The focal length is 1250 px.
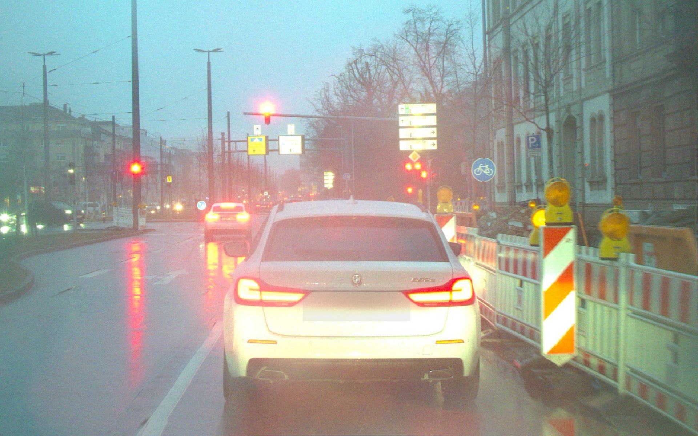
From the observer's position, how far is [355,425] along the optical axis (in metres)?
7.68

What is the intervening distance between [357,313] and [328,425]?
2.32 feet

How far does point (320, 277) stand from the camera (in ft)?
25.6

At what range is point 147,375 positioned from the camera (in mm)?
7727

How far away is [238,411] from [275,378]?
305mm

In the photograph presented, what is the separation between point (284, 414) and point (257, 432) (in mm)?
203

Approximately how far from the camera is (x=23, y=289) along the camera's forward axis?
61.0 feet

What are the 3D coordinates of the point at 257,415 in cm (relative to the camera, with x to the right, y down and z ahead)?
(-55, 123, 767)

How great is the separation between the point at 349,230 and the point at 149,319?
4.55ft

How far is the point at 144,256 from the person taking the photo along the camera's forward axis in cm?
767

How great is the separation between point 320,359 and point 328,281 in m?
0.48

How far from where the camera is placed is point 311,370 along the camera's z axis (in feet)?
25.3

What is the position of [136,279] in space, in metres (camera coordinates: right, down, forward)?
(-1.29, 0.40, 7.65)

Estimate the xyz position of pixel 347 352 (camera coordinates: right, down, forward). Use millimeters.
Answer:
(5, 856, 7739)

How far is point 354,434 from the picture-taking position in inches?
302

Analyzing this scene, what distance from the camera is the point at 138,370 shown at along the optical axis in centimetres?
781

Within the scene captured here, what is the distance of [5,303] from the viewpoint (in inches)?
662

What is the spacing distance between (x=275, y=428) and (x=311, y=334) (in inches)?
24.2
